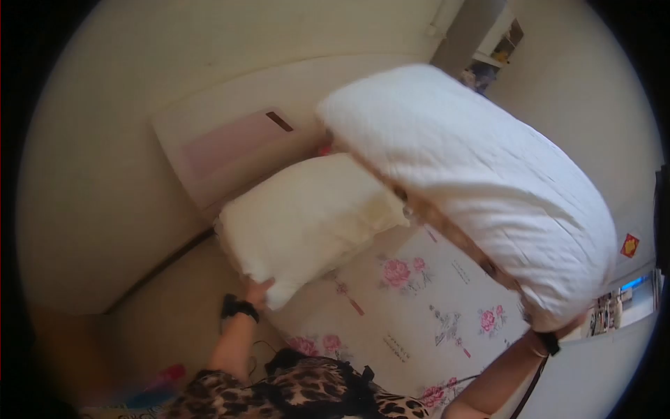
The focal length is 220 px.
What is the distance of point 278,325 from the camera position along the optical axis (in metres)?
0.85

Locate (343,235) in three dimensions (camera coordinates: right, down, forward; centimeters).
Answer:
(0.1, 5.0, 73.5)

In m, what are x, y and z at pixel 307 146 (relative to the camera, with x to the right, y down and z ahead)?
(-0.168, -0.352, 0.970)

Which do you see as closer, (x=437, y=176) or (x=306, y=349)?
(x=437, y=176)

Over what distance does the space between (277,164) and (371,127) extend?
2.231ft

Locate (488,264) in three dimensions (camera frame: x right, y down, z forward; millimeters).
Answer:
(177, 53, 214)

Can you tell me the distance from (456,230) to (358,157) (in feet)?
0.60

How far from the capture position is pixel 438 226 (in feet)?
0.90

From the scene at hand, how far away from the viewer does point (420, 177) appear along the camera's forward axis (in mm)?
268

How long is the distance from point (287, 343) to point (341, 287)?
1.205ft

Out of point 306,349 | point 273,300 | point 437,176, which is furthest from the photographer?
point 306,349

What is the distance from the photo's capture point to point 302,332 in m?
0.86

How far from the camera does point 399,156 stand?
283 millimetres

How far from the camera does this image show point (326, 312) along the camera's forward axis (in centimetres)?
92.2

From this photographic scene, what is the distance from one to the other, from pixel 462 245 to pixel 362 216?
49.5cm

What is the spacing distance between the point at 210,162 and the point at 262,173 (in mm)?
232

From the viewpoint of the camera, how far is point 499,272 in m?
0.20

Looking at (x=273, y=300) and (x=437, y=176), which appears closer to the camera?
(x=437, y=176)

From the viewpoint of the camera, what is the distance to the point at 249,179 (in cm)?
81.9

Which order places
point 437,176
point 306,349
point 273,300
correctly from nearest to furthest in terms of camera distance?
point 437,176 < point 273,300 < point 306,349

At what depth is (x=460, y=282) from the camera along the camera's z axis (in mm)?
1115

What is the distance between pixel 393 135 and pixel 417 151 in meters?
0.04
